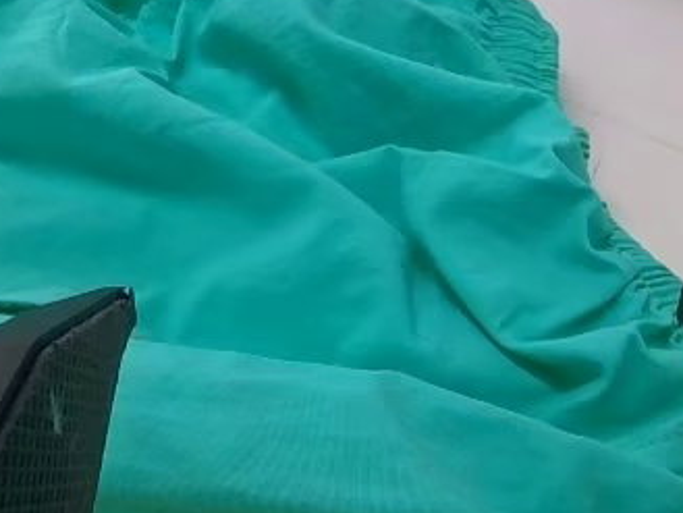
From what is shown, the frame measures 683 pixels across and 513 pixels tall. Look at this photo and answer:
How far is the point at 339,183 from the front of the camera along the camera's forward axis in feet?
0.739

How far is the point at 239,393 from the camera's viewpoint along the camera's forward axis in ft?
0.493

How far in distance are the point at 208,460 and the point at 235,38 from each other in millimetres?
164

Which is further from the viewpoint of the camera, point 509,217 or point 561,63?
point 561,63

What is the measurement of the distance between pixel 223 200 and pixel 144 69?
58mm

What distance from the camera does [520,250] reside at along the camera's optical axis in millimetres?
212

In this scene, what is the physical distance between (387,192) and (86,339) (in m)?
0.149

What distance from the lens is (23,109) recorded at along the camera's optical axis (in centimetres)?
23.1

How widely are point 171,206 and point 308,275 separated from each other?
0.150 ft

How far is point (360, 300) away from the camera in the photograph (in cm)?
20.3

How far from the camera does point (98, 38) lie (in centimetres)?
24.6

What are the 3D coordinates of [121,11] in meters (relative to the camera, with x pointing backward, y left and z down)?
(-0.313, 0.085, -0.095)

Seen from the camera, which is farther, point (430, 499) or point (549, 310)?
point (549, 310)

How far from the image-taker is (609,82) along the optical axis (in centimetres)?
35.1

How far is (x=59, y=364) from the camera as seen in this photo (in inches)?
3.02

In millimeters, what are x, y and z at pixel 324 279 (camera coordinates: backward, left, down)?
(-206, 4, 6)

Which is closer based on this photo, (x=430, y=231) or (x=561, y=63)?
(x=430, y=231)

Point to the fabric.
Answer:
(356, 362)
